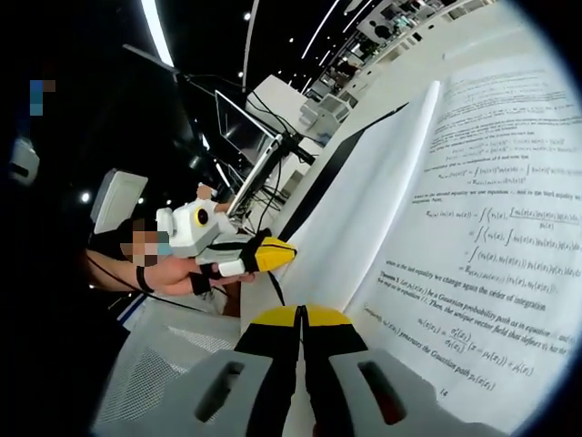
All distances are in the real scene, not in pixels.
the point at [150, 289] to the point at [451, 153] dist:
40.4 cm
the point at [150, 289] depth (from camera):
23.5 cm
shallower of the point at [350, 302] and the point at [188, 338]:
The point at [350, 302]
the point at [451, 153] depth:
8.7 cm
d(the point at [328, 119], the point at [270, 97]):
169.0 cm
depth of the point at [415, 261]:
7.9 cm
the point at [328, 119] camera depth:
314.3 cm
